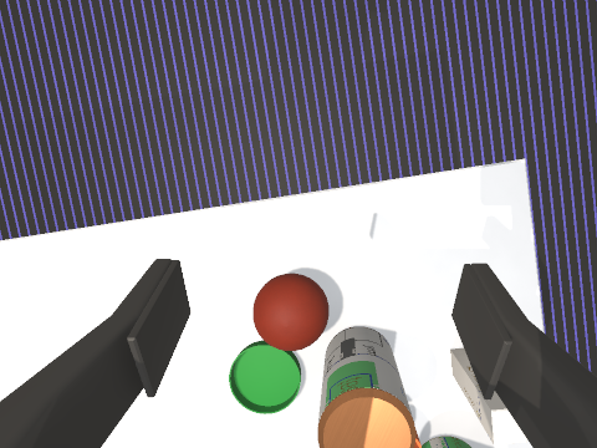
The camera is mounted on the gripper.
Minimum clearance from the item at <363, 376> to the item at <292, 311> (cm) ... 1.7
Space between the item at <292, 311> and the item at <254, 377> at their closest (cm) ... 1.6
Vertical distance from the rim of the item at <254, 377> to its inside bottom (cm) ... 1.0
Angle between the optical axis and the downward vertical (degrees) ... 8
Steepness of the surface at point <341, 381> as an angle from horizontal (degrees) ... 90
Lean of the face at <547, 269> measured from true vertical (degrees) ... 90
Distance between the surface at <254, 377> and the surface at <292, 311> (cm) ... 11.7
